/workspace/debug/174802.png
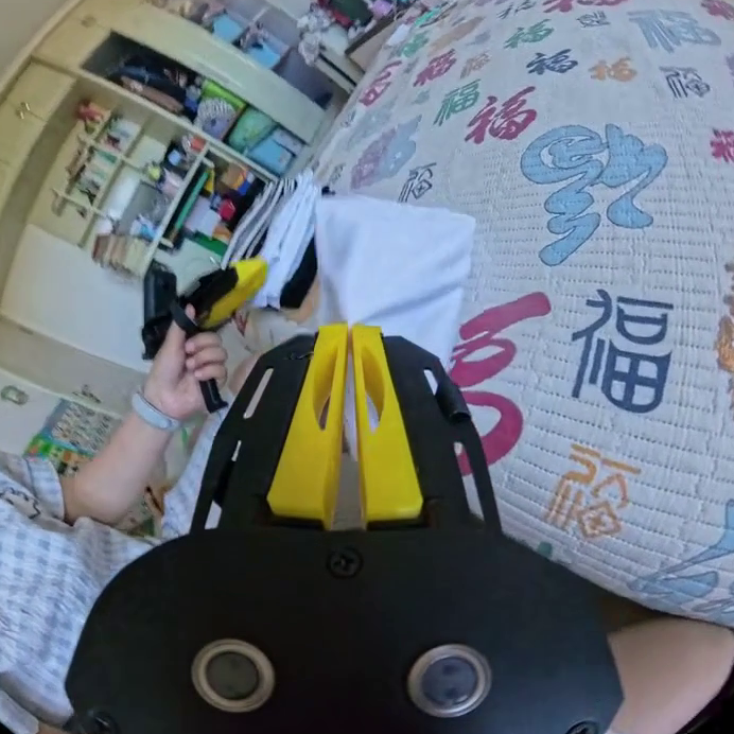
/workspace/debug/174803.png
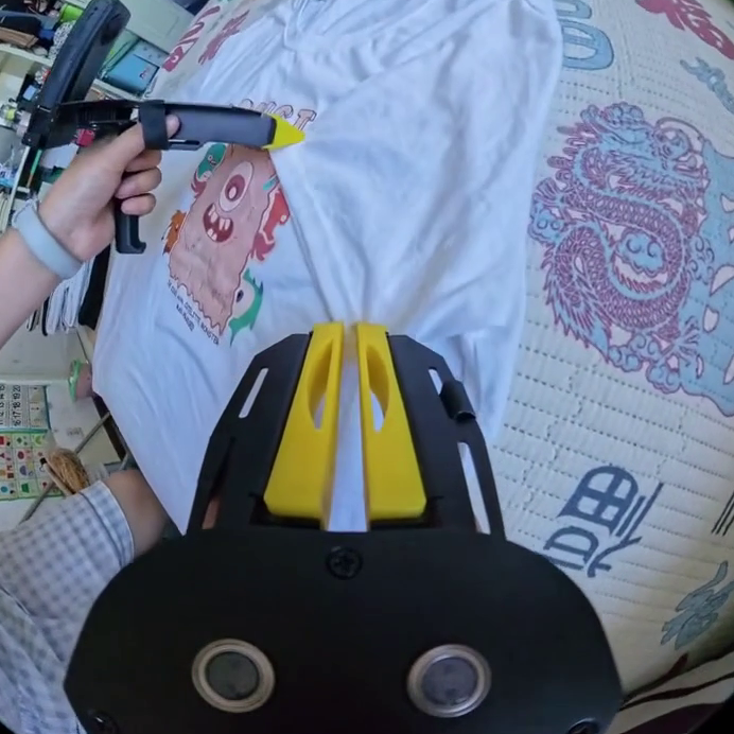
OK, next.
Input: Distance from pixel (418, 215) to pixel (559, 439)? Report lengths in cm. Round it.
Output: 15 centimetres
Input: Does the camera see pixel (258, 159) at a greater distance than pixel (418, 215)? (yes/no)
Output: yes
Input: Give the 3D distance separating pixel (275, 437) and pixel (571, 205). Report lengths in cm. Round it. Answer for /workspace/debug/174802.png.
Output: 32 centimetres
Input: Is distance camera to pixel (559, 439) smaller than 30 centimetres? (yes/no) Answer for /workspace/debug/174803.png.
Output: yes
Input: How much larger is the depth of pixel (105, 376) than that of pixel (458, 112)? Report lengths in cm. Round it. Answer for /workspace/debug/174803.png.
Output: 29 centimetres
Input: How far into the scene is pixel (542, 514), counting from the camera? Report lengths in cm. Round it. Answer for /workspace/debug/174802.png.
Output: 19 centimetres
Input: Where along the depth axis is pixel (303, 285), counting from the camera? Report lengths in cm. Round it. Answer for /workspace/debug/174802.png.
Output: 56 centimetres
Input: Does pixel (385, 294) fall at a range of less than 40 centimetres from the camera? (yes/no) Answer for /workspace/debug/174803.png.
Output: yes
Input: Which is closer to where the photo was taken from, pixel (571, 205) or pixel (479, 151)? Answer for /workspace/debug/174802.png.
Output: pixel (571, 205)
